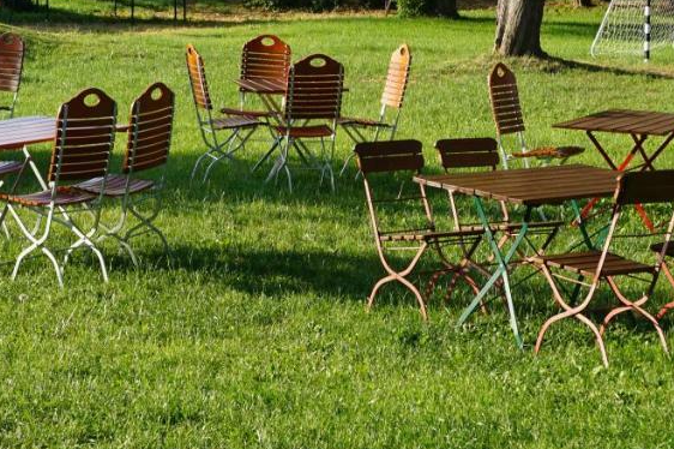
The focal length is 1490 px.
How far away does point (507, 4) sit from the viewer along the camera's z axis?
21.8 metres

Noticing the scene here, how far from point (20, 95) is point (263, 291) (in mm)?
10335

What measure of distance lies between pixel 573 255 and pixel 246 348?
5.63ft

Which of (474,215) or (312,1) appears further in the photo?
(312,1)

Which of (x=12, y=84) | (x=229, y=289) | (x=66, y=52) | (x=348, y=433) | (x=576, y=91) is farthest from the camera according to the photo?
(x=66, y=52)

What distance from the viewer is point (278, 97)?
15785mm

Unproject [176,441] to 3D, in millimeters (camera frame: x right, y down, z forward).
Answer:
(-608, 823, 5683)

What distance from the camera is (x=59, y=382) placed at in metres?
6.43

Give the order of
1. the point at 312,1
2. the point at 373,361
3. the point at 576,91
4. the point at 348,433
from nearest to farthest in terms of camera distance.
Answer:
the point at 348,433
the point at 373,361
the point at 576,91
the point at 312,1

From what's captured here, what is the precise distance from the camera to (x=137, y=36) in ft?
90.6

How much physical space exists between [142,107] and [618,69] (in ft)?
47.5

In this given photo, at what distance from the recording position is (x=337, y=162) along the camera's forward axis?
513 inches

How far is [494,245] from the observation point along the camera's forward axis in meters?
7.32

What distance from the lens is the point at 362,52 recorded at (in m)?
24.6

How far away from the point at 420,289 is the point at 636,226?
2697mm

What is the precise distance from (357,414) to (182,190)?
5857mm

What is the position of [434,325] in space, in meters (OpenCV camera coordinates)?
(0.49, 0.51, 7.45)

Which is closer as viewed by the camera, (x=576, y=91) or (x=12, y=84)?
(x=12, y=84)

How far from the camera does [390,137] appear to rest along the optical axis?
14937 mm

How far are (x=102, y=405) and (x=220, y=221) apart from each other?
13.8ft

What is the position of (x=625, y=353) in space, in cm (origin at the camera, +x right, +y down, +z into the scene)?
(135, 61, 695)

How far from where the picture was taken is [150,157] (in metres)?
9.03

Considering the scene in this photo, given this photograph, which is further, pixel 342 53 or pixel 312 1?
pixel 312 1
